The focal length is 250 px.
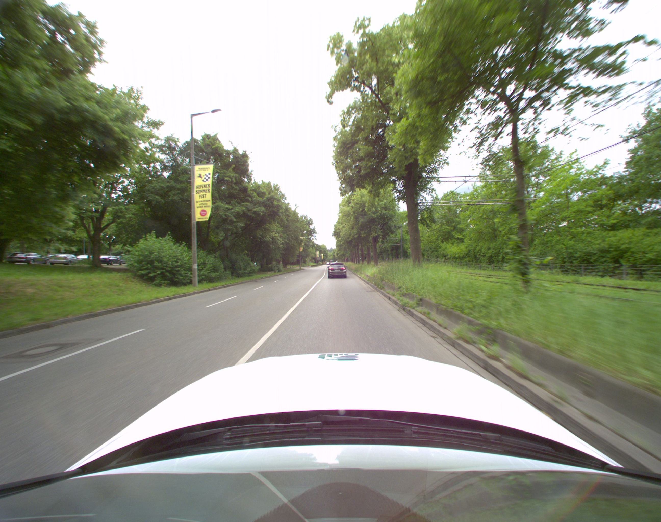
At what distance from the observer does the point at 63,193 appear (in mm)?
8818

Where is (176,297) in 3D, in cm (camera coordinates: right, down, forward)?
(-785, 184, 1225)

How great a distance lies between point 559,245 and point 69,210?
30.4 m

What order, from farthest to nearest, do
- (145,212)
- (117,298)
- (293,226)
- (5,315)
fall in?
(293,226), (145,212), (117,298), (5,315)

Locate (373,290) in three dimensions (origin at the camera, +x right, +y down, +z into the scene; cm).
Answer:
(203, 161, 1297)

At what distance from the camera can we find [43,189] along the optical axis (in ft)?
29.2

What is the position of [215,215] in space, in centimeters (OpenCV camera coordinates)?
(-1006, -369, 2086)

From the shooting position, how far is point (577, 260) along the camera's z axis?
19.1 m

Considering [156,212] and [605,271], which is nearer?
[605,271]

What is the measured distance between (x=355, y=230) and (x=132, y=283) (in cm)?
2131

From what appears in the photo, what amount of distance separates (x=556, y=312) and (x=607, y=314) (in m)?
0.50

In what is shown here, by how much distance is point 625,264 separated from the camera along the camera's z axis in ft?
49.0

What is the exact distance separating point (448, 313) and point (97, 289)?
15.3 m

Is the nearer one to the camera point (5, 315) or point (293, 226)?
point (5, 315)

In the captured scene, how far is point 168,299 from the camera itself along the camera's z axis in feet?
38.4

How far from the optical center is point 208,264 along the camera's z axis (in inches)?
732

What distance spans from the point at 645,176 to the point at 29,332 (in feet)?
114

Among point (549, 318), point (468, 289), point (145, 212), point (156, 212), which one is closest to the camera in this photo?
point (549, 318)

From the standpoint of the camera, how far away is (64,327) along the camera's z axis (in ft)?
22.0

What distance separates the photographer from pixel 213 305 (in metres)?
8.98

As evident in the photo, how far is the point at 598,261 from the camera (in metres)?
17.6

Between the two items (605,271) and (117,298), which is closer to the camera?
(117,298)

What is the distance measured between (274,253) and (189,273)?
67.4 feet
